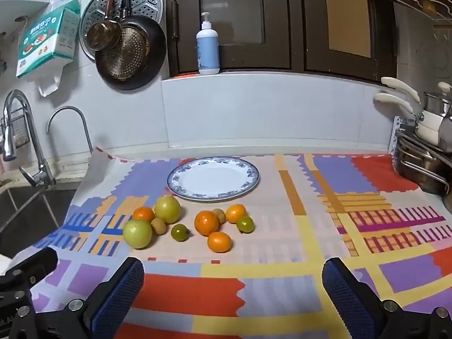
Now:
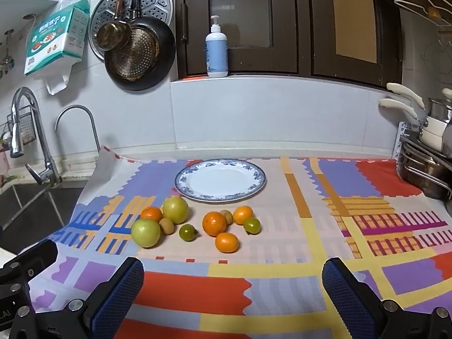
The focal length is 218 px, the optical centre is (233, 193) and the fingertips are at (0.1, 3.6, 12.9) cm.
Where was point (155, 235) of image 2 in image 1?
[147, 236]
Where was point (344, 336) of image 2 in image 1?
[342, 337]
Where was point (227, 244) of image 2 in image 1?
[219, 244]
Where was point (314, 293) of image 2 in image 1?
[309, 293]
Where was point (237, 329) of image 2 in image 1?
[230, 331]
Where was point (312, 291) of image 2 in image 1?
[307, 291]
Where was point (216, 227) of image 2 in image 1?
[208, 226]
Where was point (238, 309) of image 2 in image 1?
[232, 310]
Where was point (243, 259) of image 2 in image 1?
[236, 259]
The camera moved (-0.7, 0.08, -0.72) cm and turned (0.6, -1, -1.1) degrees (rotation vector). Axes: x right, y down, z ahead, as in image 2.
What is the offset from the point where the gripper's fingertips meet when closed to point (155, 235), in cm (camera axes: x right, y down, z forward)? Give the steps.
In image 1: (147, 236)
Lens distortion: small
With the camera's turn undone = (147, 236) rotated by (-0.6, 1, 1.1) degrees = (150, 236)
Shift in x = 150 - 155 = -5 px, too small to triangulate
Depth by eye ≈ 32.8 cm
Right of the camera ≈ -12.4 cm
Down from the camera ≈ 6.7 cm
Offset = (right, down, depth) - fingertips = (-12.4, 6.7, 32.8) - (0.1, 3.6, 12.9) = (-12.5, 3.1, 19.9) cm
If I closed now, would that point be between the fingertips? no
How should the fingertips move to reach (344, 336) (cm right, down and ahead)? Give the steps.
In image 1: (342, 337)
Lens distortion: too large to triangulate
Depth by eye ≈ 19.0 cm
Right of the camera ≈ 13.1 cm
Down from the camera ≈ 16.8 cm
Offset = (right, down, depth) - fingertips = (13.1, 16.8, 19.0) - (0.1, 3.6, 12.9) = (13.0, 13.2, 6.1) cm
If I closed now, would that point be between the fingertips? no
